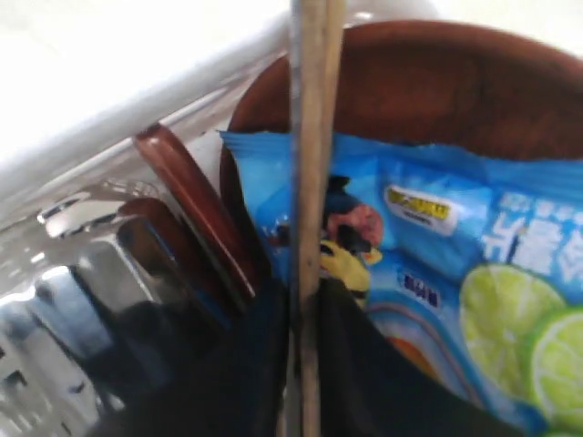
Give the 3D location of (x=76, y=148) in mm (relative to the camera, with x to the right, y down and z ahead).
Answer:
(-76, -19, 161)

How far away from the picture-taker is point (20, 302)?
104 millimetres

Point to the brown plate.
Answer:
(437, 82)

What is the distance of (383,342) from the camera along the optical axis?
0.09 meters

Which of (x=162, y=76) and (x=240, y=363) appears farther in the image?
(x=162, y=76)

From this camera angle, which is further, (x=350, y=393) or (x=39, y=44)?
(x=39, y=44)

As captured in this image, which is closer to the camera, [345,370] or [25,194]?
[345,370]

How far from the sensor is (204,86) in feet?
0.57

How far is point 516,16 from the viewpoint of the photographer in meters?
0.23

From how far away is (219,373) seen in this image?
0.234 ft

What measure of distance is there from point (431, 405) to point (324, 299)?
43 mm

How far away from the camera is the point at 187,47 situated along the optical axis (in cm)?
17.0

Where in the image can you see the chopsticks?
(312, 173)

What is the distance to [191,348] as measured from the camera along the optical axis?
0.12 m

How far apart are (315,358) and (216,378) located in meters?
0.05

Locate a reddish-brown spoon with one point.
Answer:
[197,209]

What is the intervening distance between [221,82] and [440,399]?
0.14 metres

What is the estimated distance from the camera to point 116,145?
0.544 feet

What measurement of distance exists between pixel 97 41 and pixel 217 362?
131mm

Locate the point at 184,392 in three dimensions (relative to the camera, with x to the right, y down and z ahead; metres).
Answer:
(-0.015, 0.027, 0.065)
